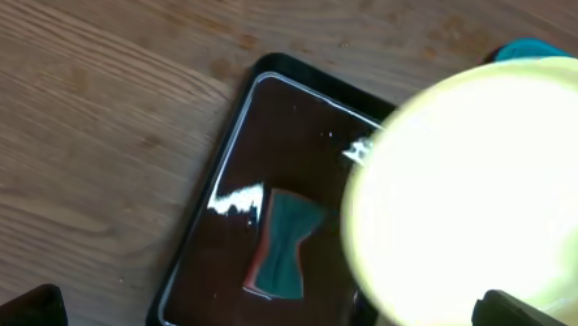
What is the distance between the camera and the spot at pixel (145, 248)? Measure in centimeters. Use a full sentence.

The estimated depth of the spot at pixel (145, 248) from the camera is 37.5 cm.

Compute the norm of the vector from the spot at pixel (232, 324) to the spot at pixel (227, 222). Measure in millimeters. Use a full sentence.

The straight-line distance between the spot at pixel (232, 324) and the spot at pixel (227, 222) is 92 mm.

